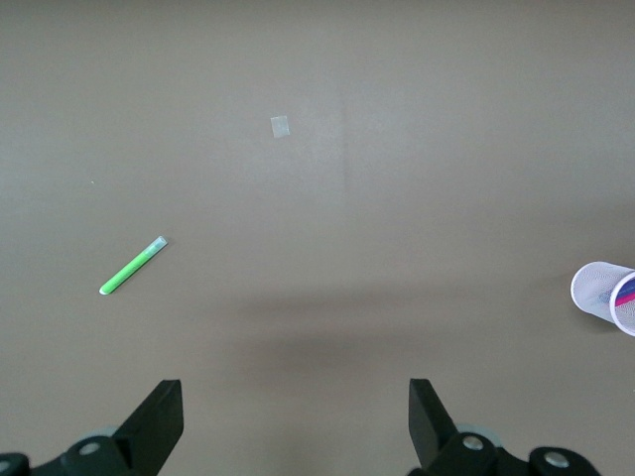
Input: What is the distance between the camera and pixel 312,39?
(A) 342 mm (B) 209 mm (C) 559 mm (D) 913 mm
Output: (C)
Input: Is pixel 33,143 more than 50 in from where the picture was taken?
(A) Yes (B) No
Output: (B)
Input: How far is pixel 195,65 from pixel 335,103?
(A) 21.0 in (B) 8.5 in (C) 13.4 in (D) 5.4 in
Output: (B)
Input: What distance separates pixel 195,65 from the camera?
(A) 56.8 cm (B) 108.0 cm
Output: (A)
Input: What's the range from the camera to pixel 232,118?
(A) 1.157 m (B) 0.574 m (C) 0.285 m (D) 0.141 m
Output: (B)
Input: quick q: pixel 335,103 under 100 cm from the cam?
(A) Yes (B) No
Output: (A)
